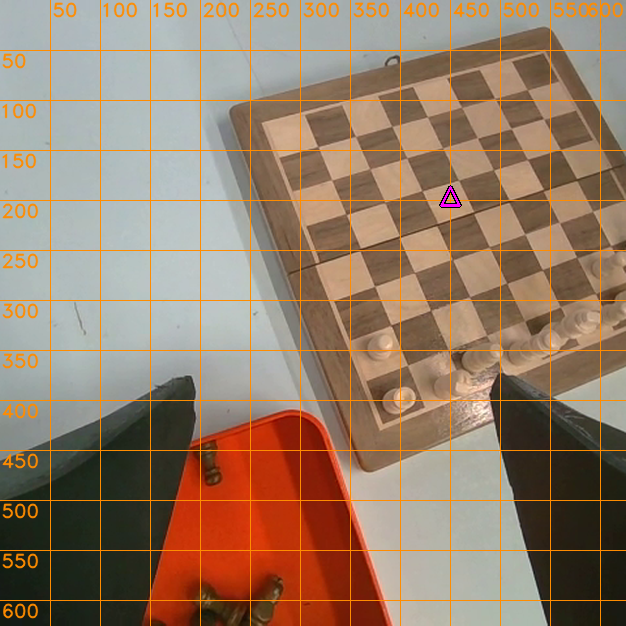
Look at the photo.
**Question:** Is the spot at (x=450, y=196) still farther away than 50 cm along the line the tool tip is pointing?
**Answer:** no

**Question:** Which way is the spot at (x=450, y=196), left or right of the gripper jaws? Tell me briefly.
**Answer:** Hmm, right.

